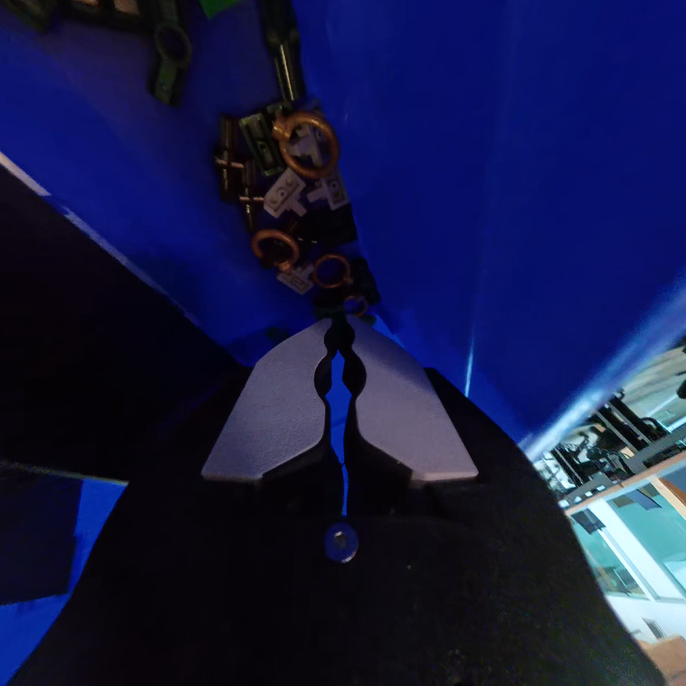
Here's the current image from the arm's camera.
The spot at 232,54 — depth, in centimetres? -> 7.5 cm
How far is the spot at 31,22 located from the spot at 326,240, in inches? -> 3.4 in
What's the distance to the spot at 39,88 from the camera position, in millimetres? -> 70 mm
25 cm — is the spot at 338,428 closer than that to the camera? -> Yes
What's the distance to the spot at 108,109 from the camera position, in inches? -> 3.0 in
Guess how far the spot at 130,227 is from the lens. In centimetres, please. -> 9.7 cm
